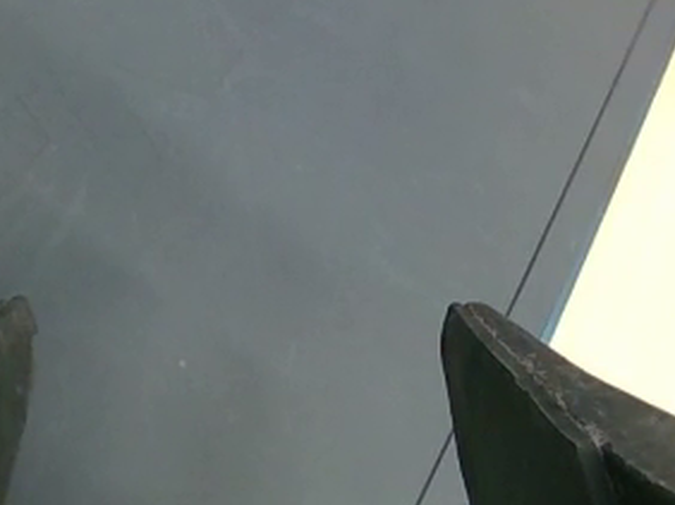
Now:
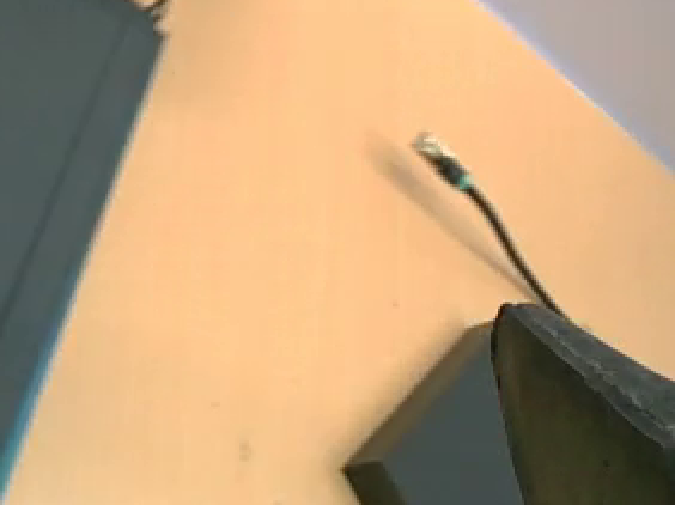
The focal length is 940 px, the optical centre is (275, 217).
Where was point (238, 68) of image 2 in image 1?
out of view
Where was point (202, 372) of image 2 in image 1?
hidden
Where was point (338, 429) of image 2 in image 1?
out of view
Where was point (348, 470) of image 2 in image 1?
out of view
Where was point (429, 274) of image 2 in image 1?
out of view
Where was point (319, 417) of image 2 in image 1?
out of view
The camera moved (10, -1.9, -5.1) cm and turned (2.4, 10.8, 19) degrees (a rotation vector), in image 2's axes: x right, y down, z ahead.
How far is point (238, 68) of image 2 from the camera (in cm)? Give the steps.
Same point in image 1: out of view, so can't triangulate
Depth by eye ≈ 48.8 cm
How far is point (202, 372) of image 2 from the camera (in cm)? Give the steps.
Same point in image 1: hidden, so can't triangulate
Depth by eye ≈ 40.0 cm
